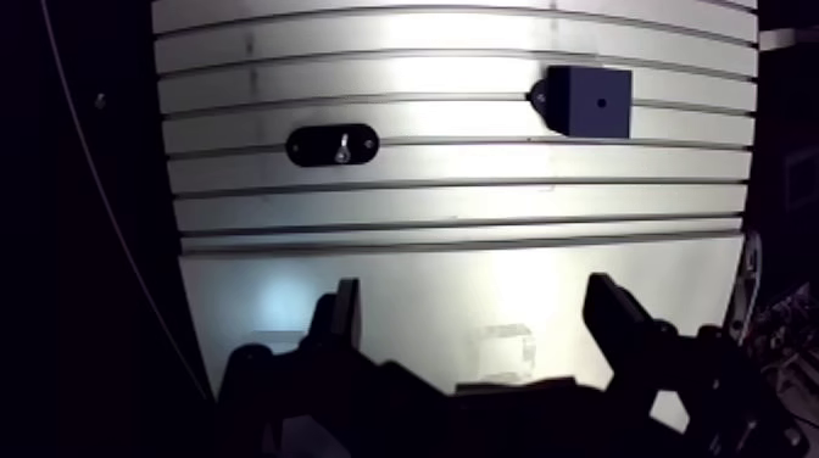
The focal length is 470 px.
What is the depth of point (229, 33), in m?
0.473
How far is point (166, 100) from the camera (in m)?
0.495
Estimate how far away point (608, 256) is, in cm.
55.8
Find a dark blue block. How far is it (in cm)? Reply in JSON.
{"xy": [590, 101], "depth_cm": 43.6}
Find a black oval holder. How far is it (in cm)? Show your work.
Location: (333, 146)
Opposite edges: (285, 148), (378, 142)
Span in pixels = sqrt((378 - 285)^2 + (148 - 142)^2) = 93 px
Actual span ≈ 10.4 cm
Depth = focal length * actual span / span in pixels = 470 * 10.4 / 93 = 52.6 cm
